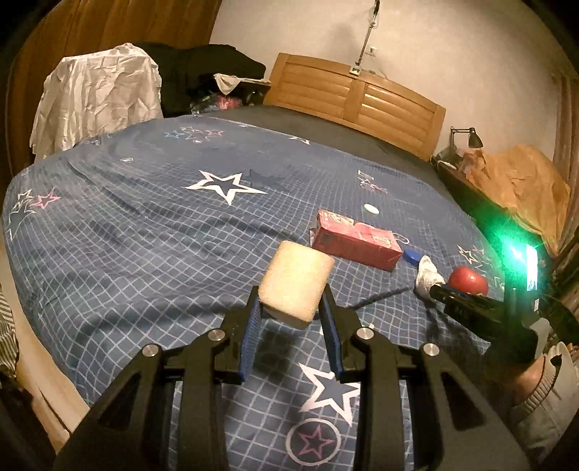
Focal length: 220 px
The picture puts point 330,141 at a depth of 1.030 m.
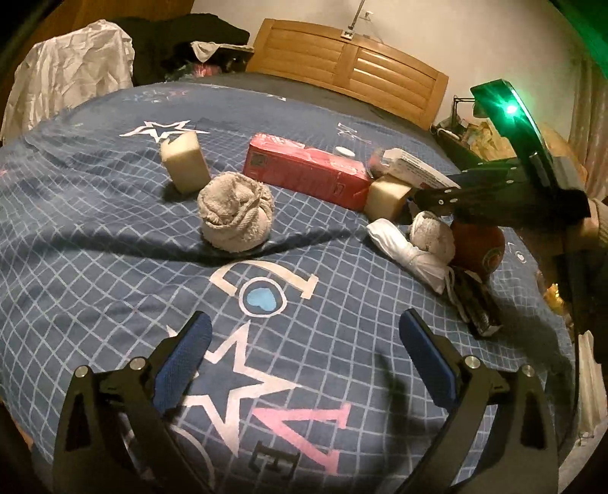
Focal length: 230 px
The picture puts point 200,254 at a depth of 0.136 m.
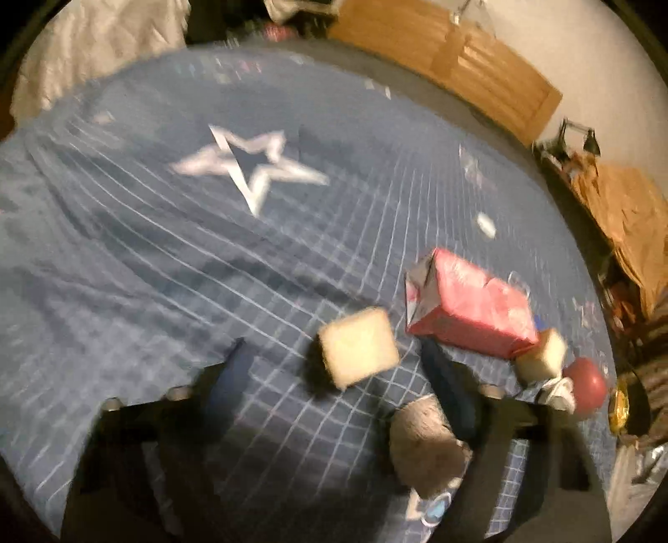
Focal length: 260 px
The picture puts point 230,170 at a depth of 0.196 m.
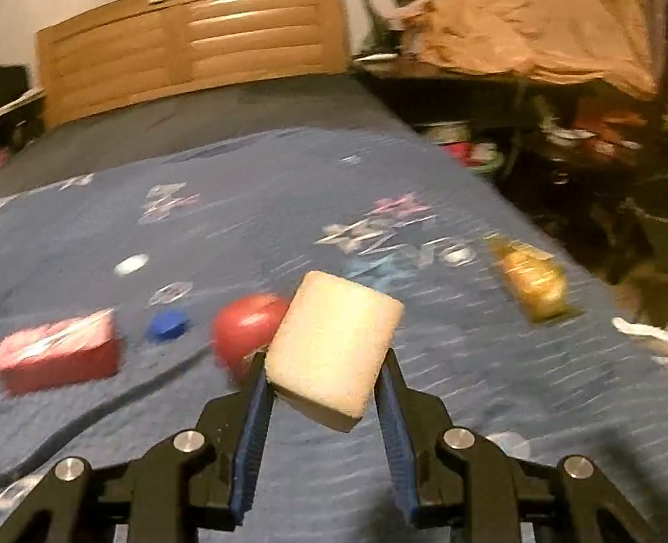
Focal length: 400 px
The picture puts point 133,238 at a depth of 0.546 m.
